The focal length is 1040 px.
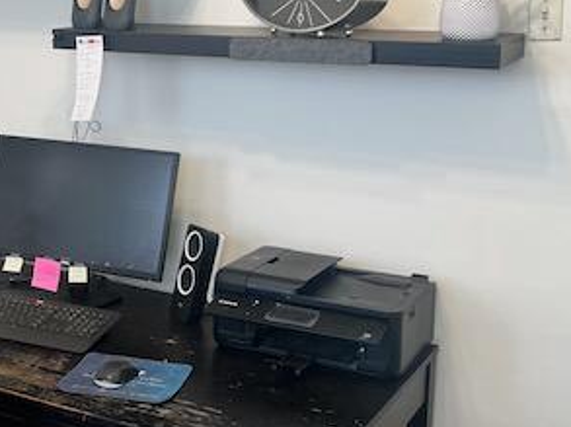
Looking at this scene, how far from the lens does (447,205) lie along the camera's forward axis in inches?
92.2

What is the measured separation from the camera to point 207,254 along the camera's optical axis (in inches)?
96.0

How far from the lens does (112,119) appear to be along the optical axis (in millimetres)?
2677

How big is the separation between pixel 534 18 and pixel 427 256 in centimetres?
57

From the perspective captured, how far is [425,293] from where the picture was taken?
2295mm

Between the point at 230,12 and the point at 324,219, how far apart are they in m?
0.54

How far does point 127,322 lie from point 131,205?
0.28m

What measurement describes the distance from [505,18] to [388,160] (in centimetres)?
40

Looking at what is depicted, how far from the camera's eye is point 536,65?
7.26ft

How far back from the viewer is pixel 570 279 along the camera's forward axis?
2267 mm

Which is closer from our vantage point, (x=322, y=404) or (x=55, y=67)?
(x=322, y=404)

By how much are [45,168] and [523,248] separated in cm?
115

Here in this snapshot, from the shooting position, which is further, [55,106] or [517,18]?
[55,106]

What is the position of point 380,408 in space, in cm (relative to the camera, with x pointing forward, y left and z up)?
(204, -18, -37)

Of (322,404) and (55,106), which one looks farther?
(55,106)

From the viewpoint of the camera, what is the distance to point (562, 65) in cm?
219

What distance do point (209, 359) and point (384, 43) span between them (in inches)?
29.6

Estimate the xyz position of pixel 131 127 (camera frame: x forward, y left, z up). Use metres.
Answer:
(2.66, 0.40, 0.22)

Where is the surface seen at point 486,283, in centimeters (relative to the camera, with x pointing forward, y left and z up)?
(234, -43, -15)

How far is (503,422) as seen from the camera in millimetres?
2392

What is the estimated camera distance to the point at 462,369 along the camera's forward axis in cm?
240
